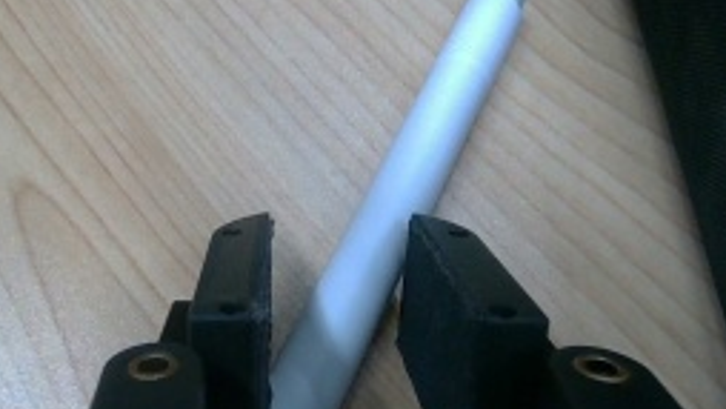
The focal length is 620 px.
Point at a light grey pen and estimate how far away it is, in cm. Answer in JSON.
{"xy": [430, 127], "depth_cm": 11.0}
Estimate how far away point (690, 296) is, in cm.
11.3
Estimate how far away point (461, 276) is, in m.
0.08
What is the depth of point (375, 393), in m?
0.11
